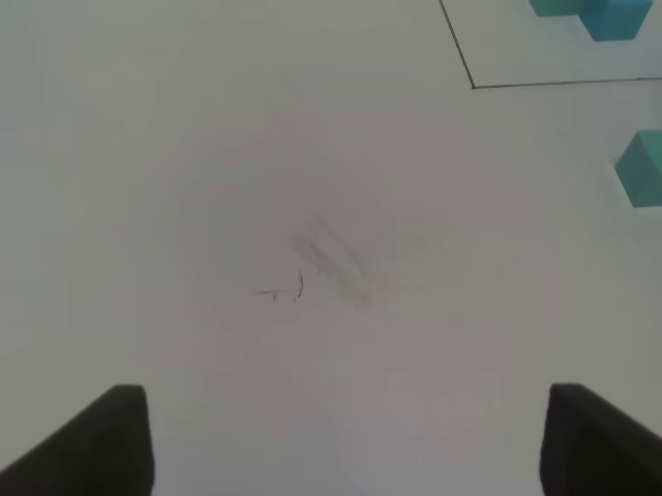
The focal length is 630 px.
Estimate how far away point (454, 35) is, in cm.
59.4
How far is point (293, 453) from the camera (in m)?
0.36
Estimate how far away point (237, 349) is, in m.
0.39
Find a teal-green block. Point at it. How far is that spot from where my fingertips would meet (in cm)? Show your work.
Where the fingertips would meet: at (353, 404), depth ≈ 12.4 cm
Teal-green block: at (643, 164), depth ≈ 47.9 cm
Forward = object depth - fingertip depth = 47.9 - 12.4 = 35.5 cm
Right of the fingertips ≈ 22.9 cm
Down from the fingertips ≈ -9.6 cm
Straight-line distance = √(forward² + right² + down²) = √(35.5² + 22.9² + (-9.6)²) = 43.3 cm
